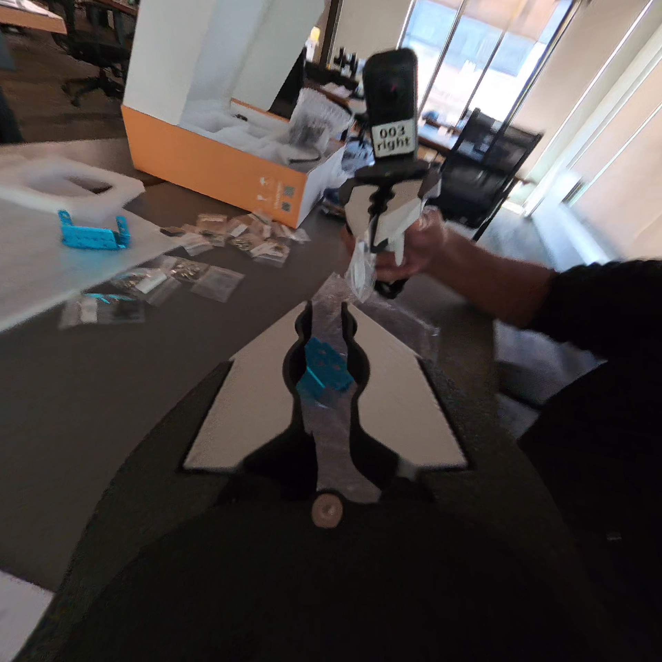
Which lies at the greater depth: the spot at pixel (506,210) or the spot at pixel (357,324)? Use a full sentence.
Comparing how far the spot at pixel (506,210) and the spot at pixel (357,324) are from the camera, the farther is the spot at pixel (506,210).
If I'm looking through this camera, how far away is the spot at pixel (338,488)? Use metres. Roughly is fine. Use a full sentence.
The scene depth at the spot at pixel (338,488) is 0.21 m.
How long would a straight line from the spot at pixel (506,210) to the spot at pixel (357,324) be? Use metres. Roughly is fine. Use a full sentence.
The distance from the spot at pixel (506,210) to the spot at pixel (357,324) is 5.64 m.
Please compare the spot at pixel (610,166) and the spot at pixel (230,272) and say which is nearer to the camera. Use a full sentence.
When the spot at pixel (610,166) and the spot at pixel (230,272) are compared by distance to the camera, the closer is the spot at pixel (230,272).
